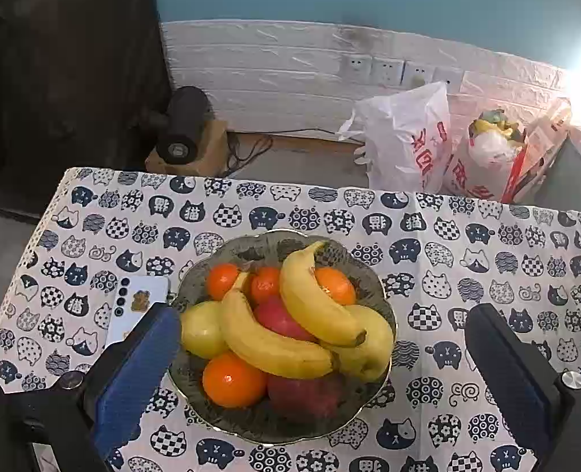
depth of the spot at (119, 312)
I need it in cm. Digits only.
40.2
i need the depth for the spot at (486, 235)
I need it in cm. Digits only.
44.3
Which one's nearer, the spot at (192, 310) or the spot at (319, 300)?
spot at (319, 300)
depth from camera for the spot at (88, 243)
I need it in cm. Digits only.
46.3
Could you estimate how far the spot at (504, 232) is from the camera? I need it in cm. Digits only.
44.4
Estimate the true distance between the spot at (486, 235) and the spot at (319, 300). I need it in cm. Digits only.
29.7
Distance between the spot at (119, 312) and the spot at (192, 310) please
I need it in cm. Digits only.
12.2
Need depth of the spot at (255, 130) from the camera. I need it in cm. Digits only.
106.8
